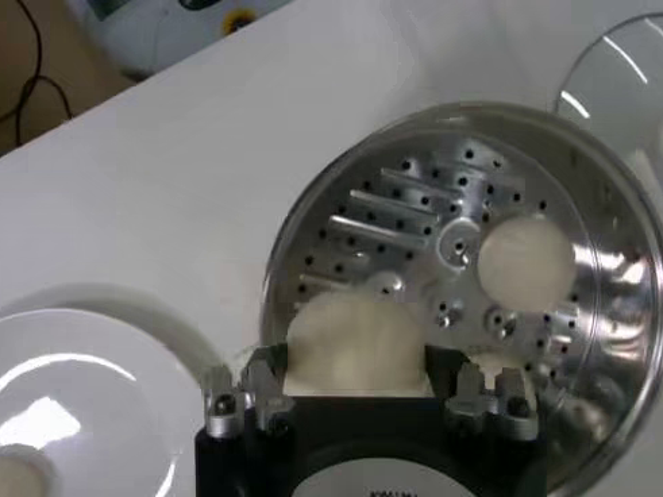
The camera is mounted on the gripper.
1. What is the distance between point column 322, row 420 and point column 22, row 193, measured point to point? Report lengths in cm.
45.5 cm
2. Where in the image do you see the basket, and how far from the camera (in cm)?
column 467, row 231, 36.5 cm
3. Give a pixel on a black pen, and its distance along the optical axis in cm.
I can't find the black pen in this picture.
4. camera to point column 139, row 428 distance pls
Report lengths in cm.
48.1 cm
